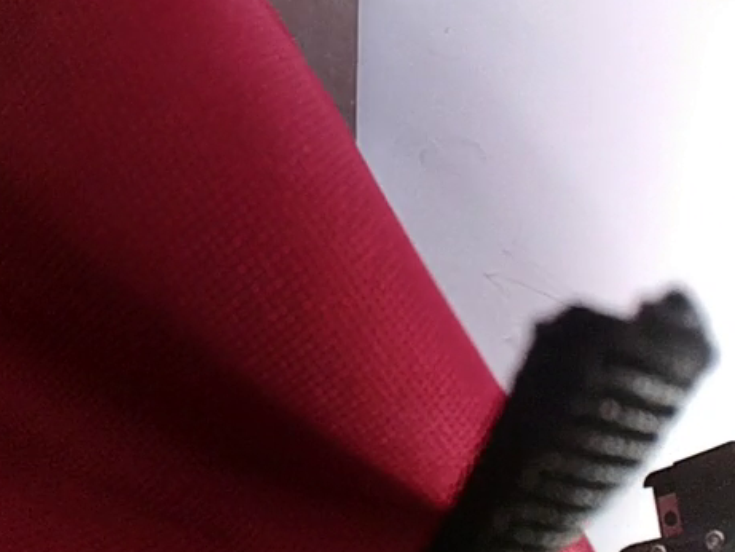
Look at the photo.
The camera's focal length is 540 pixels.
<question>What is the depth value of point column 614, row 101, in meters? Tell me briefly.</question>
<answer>Somewhere near 0.515 m.</answer>
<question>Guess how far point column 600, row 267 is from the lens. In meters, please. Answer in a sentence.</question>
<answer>That's 0.536 m.</answer>
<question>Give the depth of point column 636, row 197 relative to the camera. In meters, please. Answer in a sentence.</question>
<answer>Point column 636, row 197 sits about 0.517 m away.</answer>
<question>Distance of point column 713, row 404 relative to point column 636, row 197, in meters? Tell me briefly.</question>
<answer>Looks like 0.253 m.</answer>
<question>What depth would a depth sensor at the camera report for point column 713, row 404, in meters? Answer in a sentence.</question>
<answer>That's 0.507 m.</answer>
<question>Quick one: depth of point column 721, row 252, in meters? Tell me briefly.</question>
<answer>Around 0.492 m.</answer>
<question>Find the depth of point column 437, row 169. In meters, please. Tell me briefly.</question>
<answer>Approximately 0.580 m.</answer>
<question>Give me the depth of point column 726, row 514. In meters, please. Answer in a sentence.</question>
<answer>I'd say 0.141 m.</answer>
